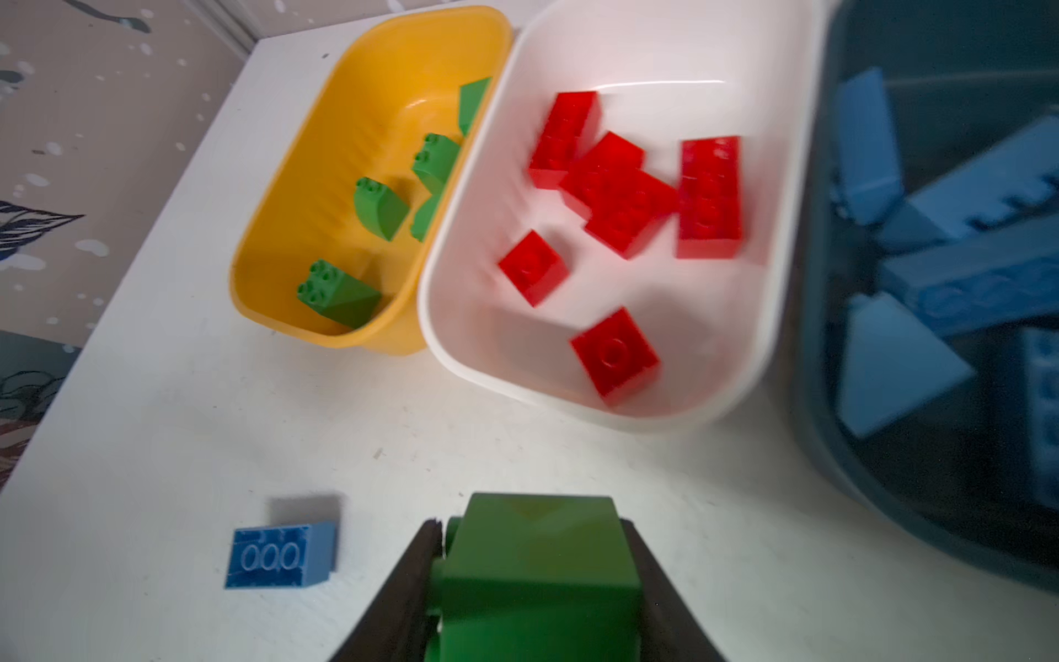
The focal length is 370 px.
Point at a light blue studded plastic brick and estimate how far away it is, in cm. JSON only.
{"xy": [281, 557], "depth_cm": 22.4}
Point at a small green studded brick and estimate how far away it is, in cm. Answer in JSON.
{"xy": [332, 293], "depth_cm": 25.4}
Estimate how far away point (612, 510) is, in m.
0.09
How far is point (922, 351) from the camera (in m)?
0.15
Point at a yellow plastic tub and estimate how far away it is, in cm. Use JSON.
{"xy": [388, 100], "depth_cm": 33.7}
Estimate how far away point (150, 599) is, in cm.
27.3
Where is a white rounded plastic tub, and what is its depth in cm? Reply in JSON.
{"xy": [693, 67], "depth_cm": 24.7}
